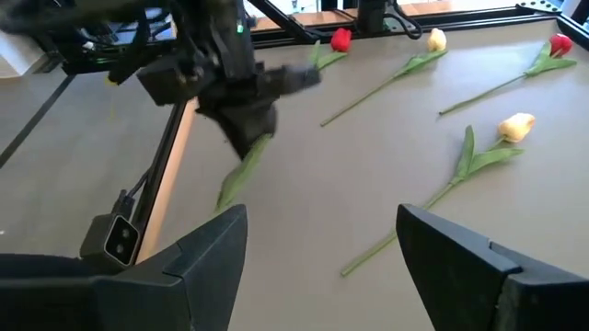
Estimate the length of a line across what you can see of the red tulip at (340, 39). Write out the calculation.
True span ≈ 4.6 cm
Opposite edges: (339, 50), (342, 28)
Apparent span = √((342 − 339)² + (50 − 28)²) = 22 px
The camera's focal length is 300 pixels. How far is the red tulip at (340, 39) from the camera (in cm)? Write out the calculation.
Distance from the camera = focal length × true span / apparent span = 300 × 4.6 / 22 = 62.7 cm
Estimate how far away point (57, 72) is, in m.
2.49
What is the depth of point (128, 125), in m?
1.90
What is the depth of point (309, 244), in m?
0.33
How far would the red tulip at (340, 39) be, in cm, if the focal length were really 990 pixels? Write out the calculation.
Distance from the camera = focal length × true span / apparent span = 990 × 4.6 / 22 = 207.0 cm
